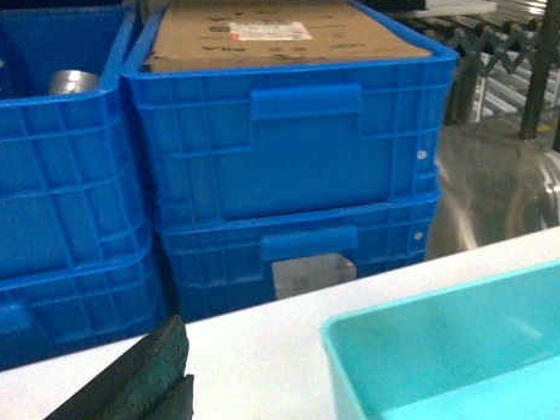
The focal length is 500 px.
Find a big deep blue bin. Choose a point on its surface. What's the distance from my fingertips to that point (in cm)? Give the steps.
Where the fingertips would meet: at (392, 323), depth: about 10.0 cm
Big deep blue bin: at (283, 140), depth: about 48.3 cm
Ahead = object depth - fingertip depth = 48.3 - 10.0 = 38.3 cm
Right of the fingertips: about -7.3 cm
Down from the fingertips: about -9.2 cm
Straight-line distance = sqrt(ahead^2 + right^2 + down^2) = sqrt(38.3^2 + (-7.3)^2 + (-9.2)^2) = 40.1 cm
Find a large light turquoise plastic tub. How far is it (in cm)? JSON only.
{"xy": [427, 405], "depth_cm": 37.8}
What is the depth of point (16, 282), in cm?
42.9
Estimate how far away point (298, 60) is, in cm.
48.0
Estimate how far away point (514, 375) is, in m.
0.40
